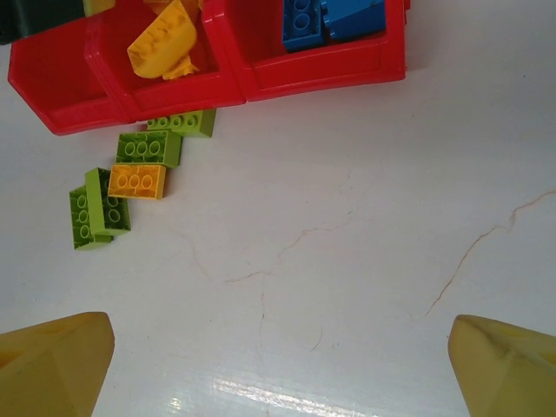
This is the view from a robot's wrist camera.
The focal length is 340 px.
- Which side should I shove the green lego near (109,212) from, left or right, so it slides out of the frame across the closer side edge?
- Right
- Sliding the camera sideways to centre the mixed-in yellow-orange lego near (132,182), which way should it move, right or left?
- Left
